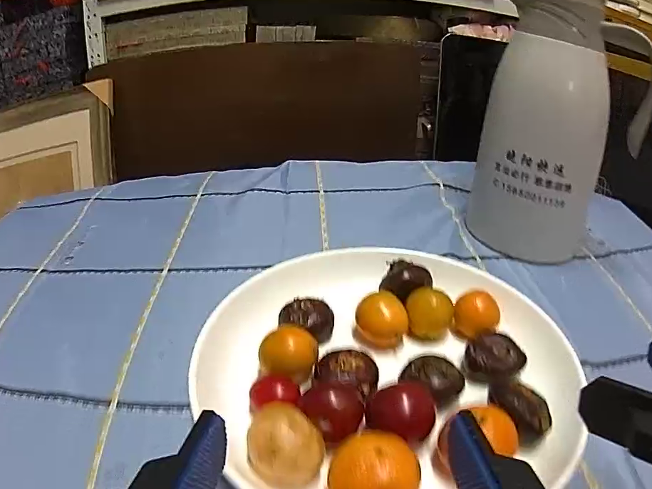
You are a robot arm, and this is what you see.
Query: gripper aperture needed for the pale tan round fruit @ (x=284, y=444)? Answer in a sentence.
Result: I'd put it at 4.0 cm.
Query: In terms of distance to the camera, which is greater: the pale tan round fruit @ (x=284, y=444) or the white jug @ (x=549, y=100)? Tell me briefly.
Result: Farther: the white jug
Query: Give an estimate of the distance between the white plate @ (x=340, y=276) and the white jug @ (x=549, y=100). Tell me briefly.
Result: Approximately 26.3 cm.
